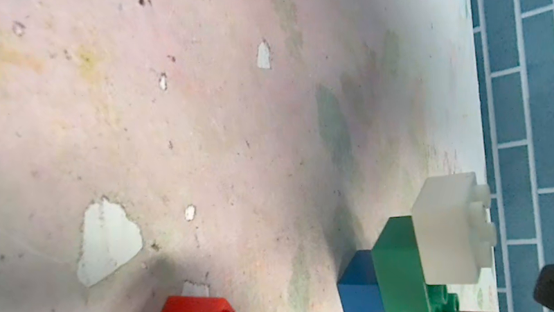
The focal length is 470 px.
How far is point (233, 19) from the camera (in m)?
0.157
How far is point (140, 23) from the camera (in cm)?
12.2
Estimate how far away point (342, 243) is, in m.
0.216
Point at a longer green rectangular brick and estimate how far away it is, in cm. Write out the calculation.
Position in the image: (420, 308)
Opposite edges: (384, 307), (447, 292)
Span in pixels = √((447 − 384)² + (307 − 292)²) = 65 px
Actual span ≈ 2.6 cm
Distance from the camera = focal length × actual span / span in pixels = 470 × 2.6 / 65 = 18.8 cm
